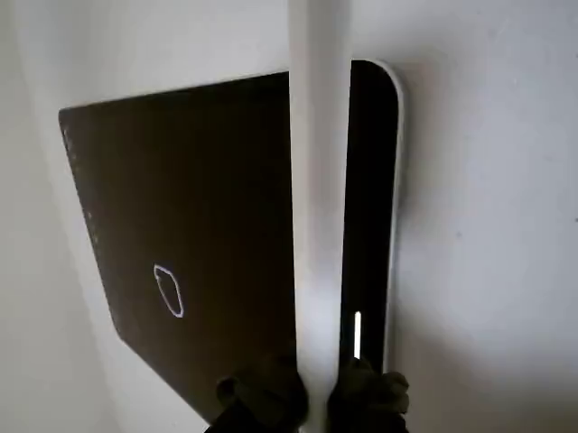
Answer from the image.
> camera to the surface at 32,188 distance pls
approx. 13.2 in
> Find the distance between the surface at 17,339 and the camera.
approx. 14.2 in
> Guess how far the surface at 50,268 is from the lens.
approx. 14.2 in
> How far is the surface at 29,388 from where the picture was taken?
approx. 14.9 in
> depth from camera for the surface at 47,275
approx. 14.2 in
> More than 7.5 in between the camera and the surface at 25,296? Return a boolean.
true
